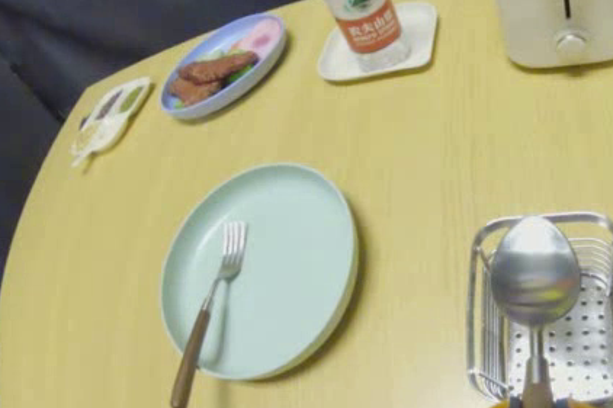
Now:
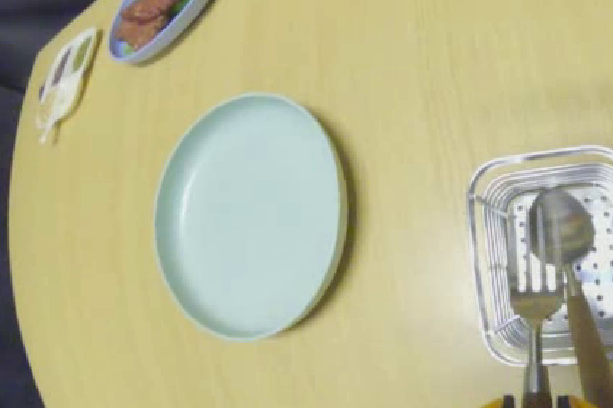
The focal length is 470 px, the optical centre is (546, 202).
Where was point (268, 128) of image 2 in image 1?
[295, 196]
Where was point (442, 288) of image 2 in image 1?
[431, 363]
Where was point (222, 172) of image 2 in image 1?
[244, 229]
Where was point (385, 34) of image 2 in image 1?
[417, 133]
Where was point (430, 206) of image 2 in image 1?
[433, 287]
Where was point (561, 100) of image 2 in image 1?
[567, 204]
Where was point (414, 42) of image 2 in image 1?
[442, 144]
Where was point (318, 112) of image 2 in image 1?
[345, 191]
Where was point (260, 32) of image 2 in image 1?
[305, 115]
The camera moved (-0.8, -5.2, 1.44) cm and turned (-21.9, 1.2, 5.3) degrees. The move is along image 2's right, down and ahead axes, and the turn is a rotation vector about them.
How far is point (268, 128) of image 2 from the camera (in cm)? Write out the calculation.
Same point in image 1: (295, 196)
Lens distortion: too large to triangulate
Depth ≈ 32.8 cm
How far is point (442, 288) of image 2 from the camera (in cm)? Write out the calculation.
Same point in image 1: (431, 363)
Lens distortion: too large to triangulate
Depth ≈ 30.3 cm
